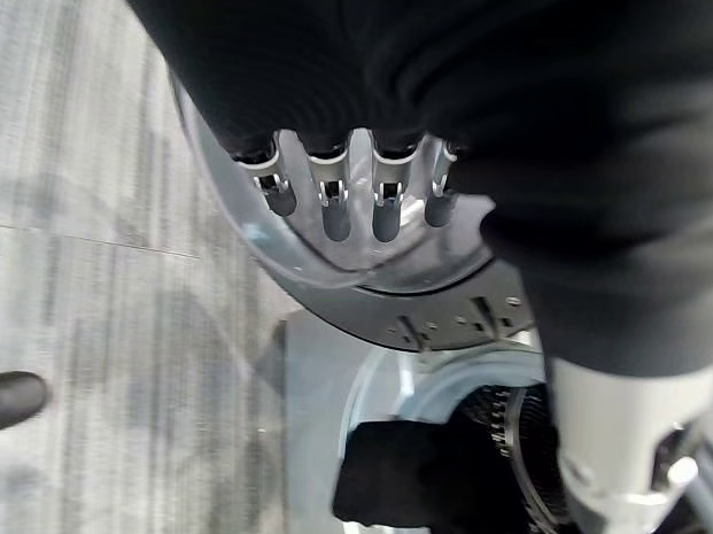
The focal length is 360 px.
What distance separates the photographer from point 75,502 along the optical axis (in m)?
0.406

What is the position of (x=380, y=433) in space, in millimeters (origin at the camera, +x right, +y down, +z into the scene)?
(28, 191, 399)

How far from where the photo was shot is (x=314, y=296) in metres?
0.409

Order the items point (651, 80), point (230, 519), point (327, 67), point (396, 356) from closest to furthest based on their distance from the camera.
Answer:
point (651, 80), point (327, 67), point (396, 356), point (230, 519)

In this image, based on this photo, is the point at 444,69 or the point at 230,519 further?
the point at 230,519

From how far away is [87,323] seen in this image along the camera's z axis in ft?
1.495

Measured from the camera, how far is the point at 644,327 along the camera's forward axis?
0.056 m

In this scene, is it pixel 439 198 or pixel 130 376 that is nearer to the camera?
pixel 439 198

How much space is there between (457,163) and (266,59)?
0.037m

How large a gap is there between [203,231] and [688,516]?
0.626m

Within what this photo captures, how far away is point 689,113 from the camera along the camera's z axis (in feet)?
0.133

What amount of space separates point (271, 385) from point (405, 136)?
567 mm

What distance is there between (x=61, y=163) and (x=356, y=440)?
0.513 meters

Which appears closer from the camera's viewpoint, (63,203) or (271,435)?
(63,203)

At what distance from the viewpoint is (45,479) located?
1.297ft

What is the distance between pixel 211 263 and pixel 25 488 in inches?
13.34

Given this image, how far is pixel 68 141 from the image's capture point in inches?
19.36

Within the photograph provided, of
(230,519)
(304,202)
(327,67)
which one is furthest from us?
(230,519)

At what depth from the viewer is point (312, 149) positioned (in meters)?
0.103

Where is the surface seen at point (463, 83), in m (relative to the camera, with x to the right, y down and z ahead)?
(0.016, -0.027, 0.054)

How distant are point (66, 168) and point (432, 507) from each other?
0.609 meters

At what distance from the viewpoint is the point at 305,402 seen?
51.3 cm

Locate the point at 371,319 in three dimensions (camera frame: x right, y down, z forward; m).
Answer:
(0.016, 0.058, 0.385)
